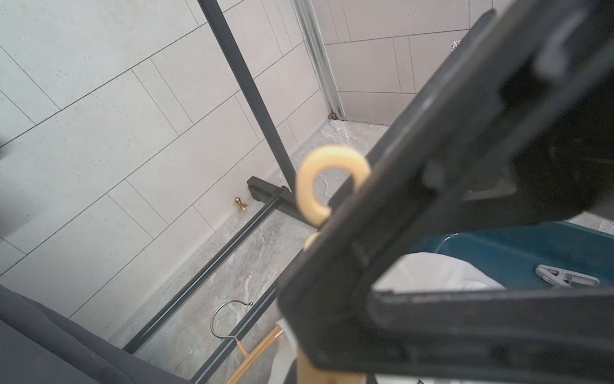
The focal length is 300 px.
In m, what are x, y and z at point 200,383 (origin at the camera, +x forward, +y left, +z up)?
(0.414, 0.142, -0.242)

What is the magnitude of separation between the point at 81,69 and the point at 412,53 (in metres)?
0.581

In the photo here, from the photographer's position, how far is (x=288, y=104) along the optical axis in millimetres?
752

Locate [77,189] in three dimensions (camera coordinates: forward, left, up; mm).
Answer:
(518, 369, 3)

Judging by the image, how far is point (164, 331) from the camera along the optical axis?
53.4 centimetres

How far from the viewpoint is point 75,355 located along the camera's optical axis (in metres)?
0.354

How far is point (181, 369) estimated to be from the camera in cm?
47.0

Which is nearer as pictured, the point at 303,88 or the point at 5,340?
the point at 5,340

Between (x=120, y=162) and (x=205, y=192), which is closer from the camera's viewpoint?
(x=120, y=162)

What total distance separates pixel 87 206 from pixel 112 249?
86 mm

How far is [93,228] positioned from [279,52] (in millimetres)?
495

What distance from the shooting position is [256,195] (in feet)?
2.234

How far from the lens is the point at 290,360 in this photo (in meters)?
0.290

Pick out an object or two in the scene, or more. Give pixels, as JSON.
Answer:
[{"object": "grey clothespin", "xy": [564, 277]}, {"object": "teal tub", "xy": [586, 246]}]

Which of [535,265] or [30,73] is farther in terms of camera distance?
[30,73]

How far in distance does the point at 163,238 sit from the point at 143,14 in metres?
0.377

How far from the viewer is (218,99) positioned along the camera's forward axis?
0.635 meters

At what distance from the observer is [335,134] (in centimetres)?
76.5
